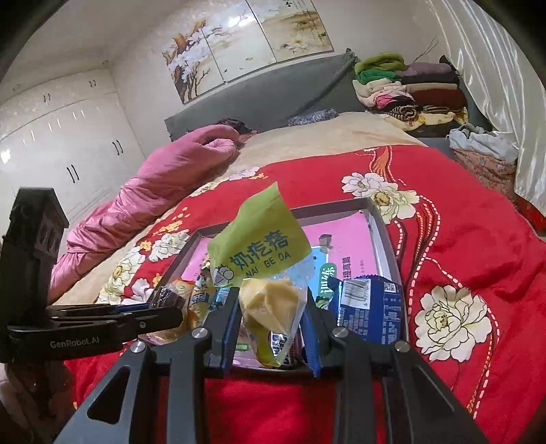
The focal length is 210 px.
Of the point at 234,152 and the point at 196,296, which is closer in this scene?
the point at 196,296

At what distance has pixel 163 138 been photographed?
2.25 m

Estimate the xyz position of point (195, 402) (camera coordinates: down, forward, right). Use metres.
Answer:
(0.046, 0.043, -0.021)

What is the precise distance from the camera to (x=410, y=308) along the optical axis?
15.7 cm

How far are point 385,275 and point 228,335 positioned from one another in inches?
6.80

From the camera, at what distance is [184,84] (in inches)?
72.35

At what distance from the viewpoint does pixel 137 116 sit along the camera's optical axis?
2.10 m

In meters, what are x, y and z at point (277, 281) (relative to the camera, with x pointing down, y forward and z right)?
(0.021, 0.100, 0.003)

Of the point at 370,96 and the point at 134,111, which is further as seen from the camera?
the point at 134,111

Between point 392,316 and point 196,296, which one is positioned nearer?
point 392,316

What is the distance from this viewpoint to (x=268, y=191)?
0.10 metres

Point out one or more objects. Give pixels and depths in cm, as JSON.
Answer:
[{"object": "pink quilt", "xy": [154, 184], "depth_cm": 70.2}, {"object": "blue packet", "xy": [370, 307], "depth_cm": 12.4}]

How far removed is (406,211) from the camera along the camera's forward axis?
0.819 ft

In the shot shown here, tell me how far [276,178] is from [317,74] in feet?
5.58

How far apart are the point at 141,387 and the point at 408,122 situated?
163.1 cm

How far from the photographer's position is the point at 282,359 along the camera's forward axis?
3.91 inches

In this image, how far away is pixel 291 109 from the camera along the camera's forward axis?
1.69m

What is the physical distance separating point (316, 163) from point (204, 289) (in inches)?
18.09
